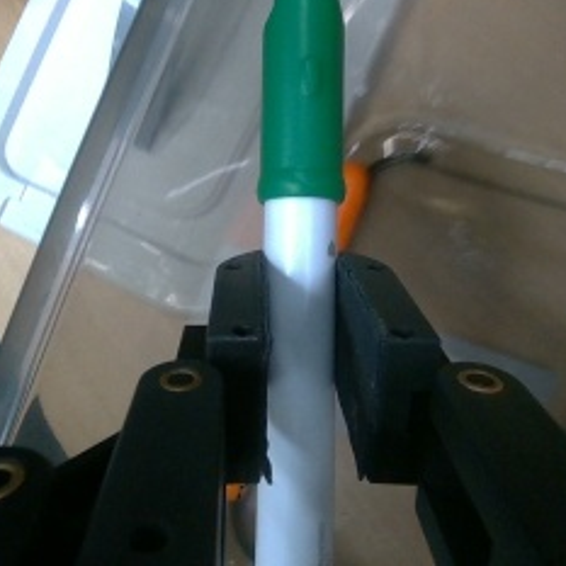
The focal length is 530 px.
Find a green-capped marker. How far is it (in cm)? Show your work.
Pixel: (302, 42)
Opposite edges: (263, 92), (341, 92)
Size in the image = 341 - 263 = 78 px
True size: about 1.5 cm
Depth = focal length * true size / size in the image = 530 * 1.5 / 78 = 10.2 cm
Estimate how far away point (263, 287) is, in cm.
9.1
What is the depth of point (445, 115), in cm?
20.9
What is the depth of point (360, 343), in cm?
8.3
